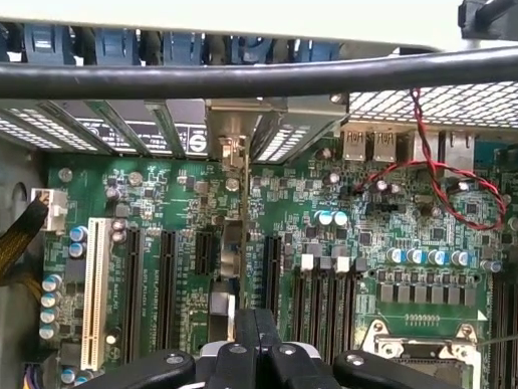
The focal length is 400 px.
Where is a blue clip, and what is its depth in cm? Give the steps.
Position in the image: (48, 42)
Edges: (25, 44), (71, 44)
Size in pixels = 71 - 25 = 46 px
True size ≈ 1.3 cm
Depth = focal length × true size / size in pixels = 400 × 1.3 / 46 = 11.3 cm
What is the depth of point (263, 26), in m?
0.088
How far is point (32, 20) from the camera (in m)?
0.087
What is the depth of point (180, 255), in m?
0.237
